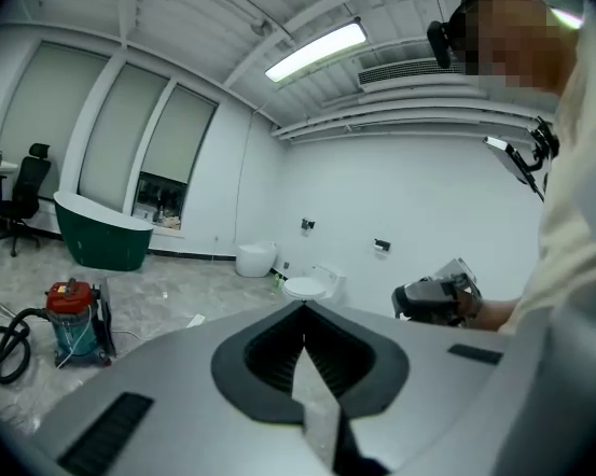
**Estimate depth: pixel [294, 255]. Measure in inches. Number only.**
105

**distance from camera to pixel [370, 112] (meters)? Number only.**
1.65

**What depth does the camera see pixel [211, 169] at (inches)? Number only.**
91

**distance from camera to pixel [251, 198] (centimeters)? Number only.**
294

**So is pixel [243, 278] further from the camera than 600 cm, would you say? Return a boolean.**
False

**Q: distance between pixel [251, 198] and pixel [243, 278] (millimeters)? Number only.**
1461

